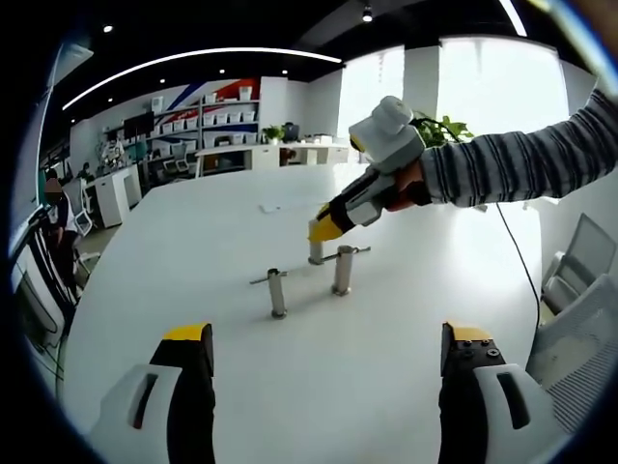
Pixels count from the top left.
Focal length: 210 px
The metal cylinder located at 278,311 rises 6.3 centimeters from the table.
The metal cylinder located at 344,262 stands 6.5 centimeters high.
